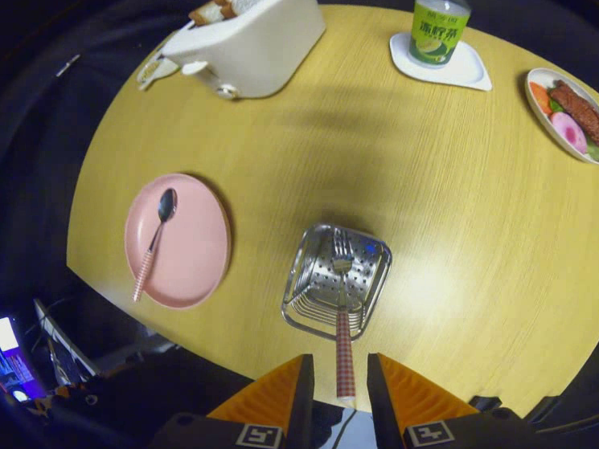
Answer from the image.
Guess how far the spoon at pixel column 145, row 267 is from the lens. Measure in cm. 36.8cm
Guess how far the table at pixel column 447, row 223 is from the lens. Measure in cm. 26.1cm
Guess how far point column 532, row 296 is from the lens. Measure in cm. 21.7cm
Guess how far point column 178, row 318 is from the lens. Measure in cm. 36.6cm
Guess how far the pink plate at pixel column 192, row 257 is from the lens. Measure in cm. 35.4cm
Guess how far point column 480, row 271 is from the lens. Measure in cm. 24.4cm
